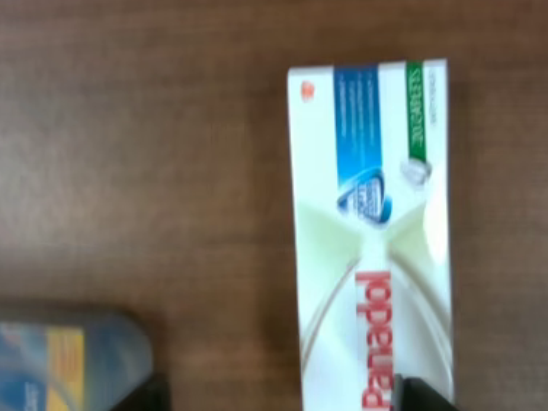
Prompt: distance from camera to the white Panadol box at column 371, row 240 (centimetres)? Round it. Tell me briefly.
Response: Around 16 cm.

Prompt: Depth-wise, the spot at column 371, row 273 or the spot at column 186, row 333: which comes first? Tell me briefly.
Response: The spot at column 371, row 273 is nearer the lens.

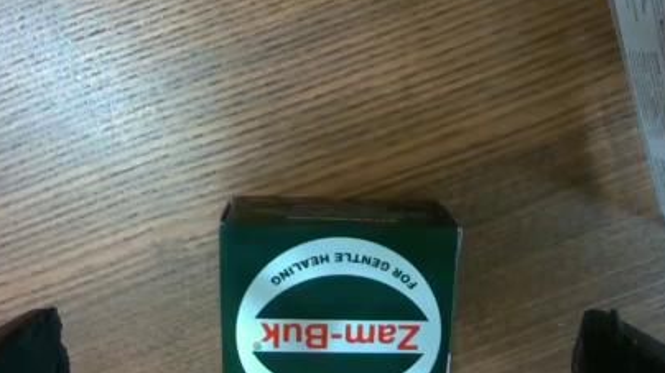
Prompt: distance from camera to the green Zam-Buk box at column 338, row 319 (centimetres)? Round it. Tell me briefly.
Response: Around 15 cm.

